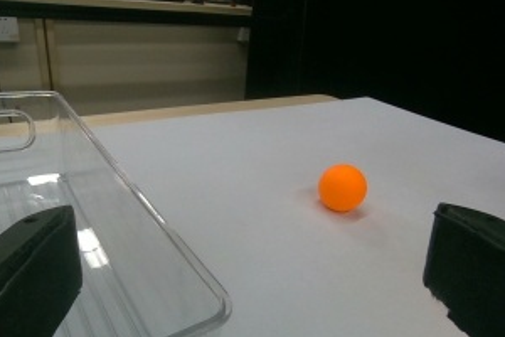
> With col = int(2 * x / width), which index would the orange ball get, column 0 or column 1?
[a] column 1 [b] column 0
a
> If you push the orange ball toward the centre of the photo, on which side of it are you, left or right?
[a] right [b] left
a
